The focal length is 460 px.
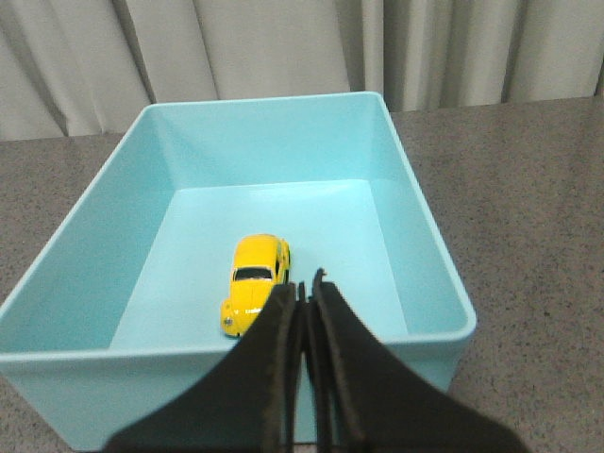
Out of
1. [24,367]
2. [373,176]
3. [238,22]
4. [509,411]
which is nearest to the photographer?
[24,367]

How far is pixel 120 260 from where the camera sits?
36.7 cm

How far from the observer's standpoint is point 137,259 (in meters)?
0.40

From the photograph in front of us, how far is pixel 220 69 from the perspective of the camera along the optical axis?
639mm

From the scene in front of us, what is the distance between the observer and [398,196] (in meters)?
0.36

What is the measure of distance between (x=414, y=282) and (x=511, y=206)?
0.651ft

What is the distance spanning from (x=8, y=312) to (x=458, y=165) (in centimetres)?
45.0

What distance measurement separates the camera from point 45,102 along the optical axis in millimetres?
654

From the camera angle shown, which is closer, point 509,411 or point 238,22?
point 509,411

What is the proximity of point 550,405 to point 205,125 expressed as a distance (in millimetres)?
377

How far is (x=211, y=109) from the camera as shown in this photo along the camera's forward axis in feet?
1.53

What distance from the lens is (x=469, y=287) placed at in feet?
1.21

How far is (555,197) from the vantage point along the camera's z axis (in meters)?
0.46

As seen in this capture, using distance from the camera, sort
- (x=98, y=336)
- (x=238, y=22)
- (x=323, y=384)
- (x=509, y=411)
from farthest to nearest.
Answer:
(x=238, y=22) → (x=98, y=336) → (x=509, y=411) → (x=323, y=384)

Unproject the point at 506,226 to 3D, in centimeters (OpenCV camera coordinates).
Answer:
(18.8, 2.0, 43.0)

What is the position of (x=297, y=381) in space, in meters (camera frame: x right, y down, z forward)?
(-0.001, 0.040, 0.105)

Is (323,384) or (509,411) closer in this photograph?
(323,384)

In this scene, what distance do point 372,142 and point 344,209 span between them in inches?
2.94

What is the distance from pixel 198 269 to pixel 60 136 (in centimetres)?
40.3

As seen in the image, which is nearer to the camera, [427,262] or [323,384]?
[323,384]

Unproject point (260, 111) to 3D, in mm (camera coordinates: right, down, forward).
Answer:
(-43, -95, 469)

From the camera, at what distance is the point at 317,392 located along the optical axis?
9.6cm

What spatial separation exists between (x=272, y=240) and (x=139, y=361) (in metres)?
0.17
